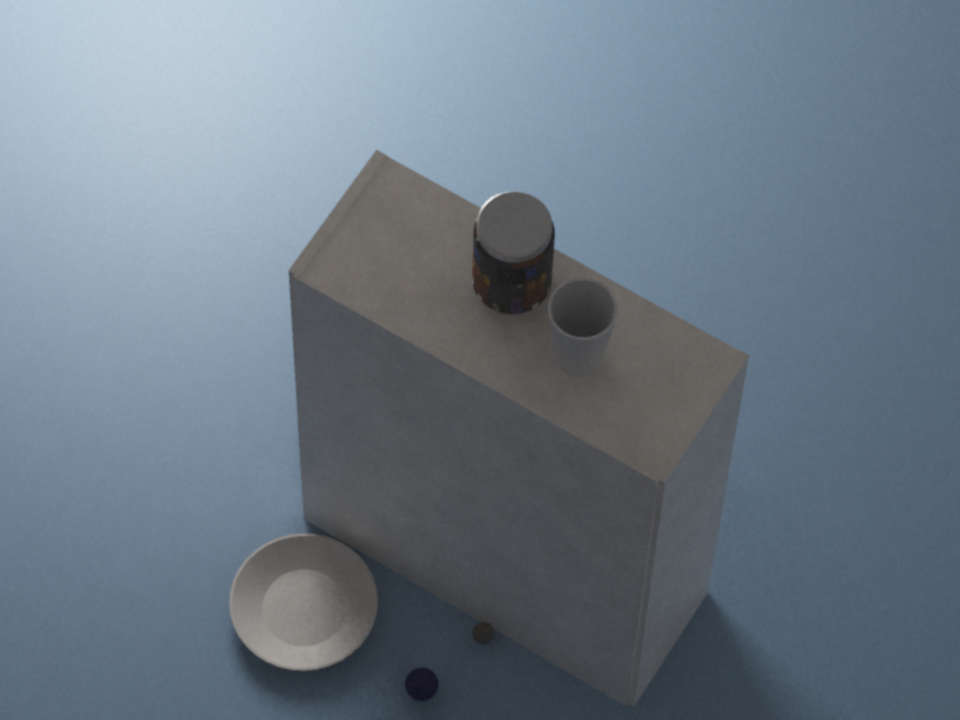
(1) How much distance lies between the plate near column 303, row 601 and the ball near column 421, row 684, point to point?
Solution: It comes to 0.19 m.
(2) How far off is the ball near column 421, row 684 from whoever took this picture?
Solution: I'd say 4.58 m.
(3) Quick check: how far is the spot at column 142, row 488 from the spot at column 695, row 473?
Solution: They're about 0.84 m apart.
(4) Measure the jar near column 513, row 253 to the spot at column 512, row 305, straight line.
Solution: Just about 0.10 m.
